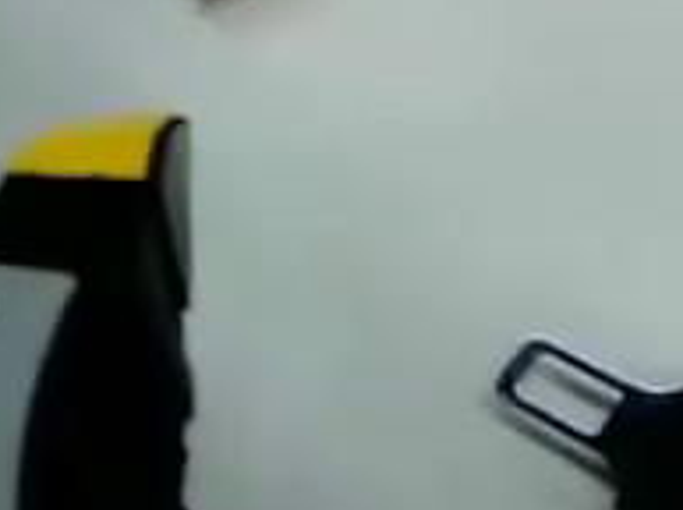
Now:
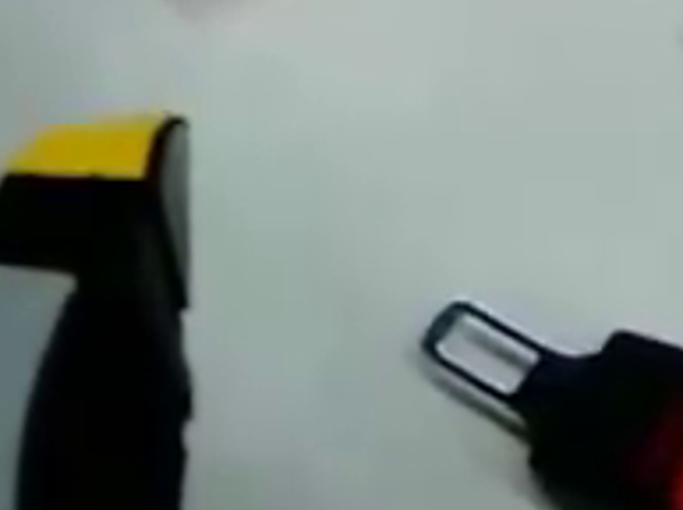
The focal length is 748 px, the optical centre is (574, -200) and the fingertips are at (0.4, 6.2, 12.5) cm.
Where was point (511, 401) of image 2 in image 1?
[595, 443]
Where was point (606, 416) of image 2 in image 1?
out of view
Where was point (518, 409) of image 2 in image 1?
[603, 451]
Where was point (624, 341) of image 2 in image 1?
out of view
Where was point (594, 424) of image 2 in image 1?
out of view
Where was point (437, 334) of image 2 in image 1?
[513, 375]
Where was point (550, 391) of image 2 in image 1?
[636, 431]
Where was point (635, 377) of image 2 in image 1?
out of view
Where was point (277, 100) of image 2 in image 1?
[326, 121]
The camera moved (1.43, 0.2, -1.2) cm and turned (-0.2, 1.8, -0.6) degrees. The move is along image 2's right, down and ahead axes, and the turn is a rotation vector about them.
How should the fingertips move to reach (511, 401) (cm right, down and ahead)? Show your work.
In image 1: (595, 443)
Lens distortion: too large to triangulate
Estimated depth ≈ 14.4 cm
Right of the camera ≈ -1.6 cm
Down from the camera ≈ 15.3 cm
Offset = (right, down, depth) − fingertips = (-1.6, 15.3, 14.4) − (0.4, 6.2, 12.5) = (-2.0, 9.1, 1.9) cm
Between the fingers? no
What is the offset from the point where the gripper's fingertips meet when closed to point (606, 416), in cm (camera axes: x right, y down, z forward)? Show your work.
In image 1: out of view, so can't triangulate
Estimated depth ≈ 13.1 cm
Right of the camera ≈ 0.8 cm
Down from the camera ≈ 14.4 cm
Offset = (right, down, depth) − fingertips = (0.8, 14.4, 13.1) − (0.4, 6.2, 12.5) = (0.4, 8.2, 0.6) cm
Between the fingers? no
